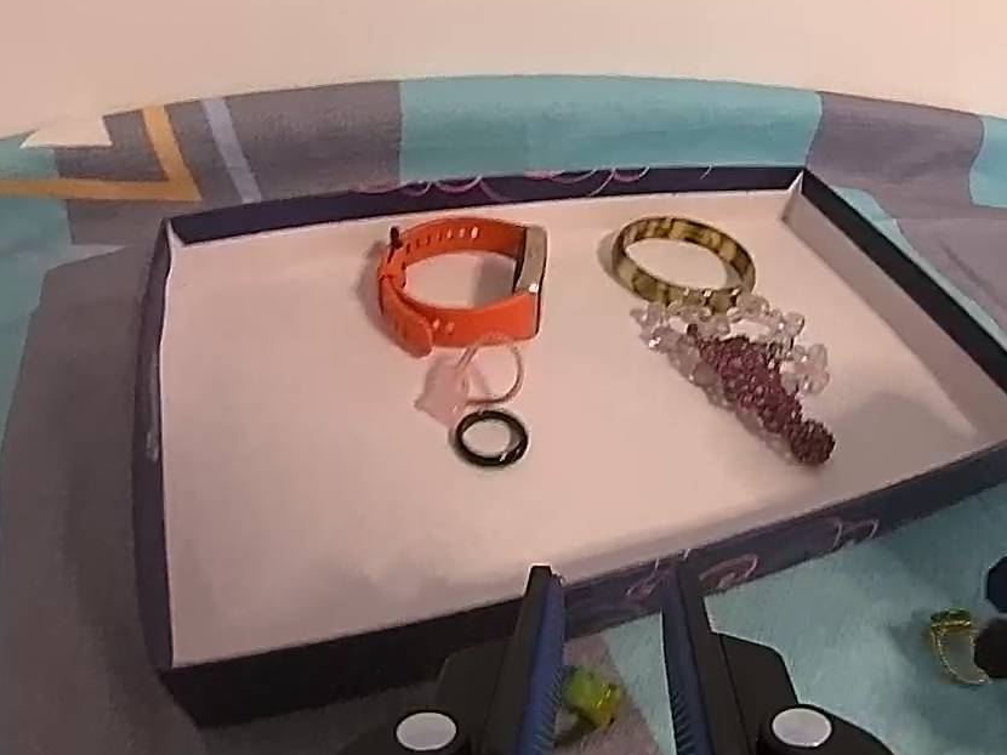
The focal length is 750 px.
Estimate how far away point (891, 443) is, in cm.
25.8
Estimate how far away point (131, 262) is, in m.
0.259
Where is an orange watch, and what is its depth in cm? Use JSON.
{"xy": [421, 325], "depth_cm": 23.7}
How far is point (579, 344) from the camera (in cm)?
26.8
